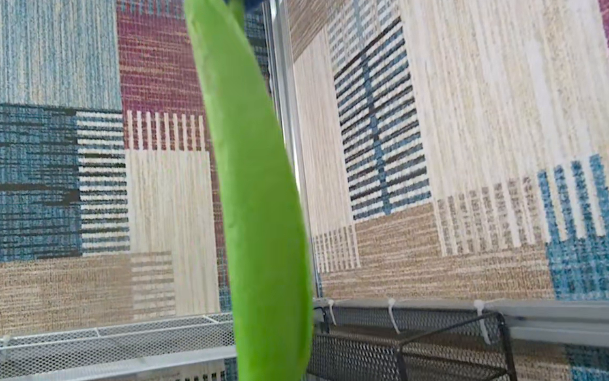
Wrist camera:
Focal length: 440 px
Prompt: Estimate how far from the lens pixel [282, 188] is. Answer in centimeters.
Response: Approximately 10.0 centimeters

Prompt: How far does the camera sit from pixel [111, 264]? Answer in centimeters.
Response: Approximately 64.1 centimeters

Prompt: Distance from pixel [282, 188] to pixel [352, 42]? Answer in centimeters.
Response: Approximately 59.9 centimeters

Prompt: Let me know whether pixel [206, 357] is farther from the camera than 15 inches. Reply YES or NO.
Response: YES

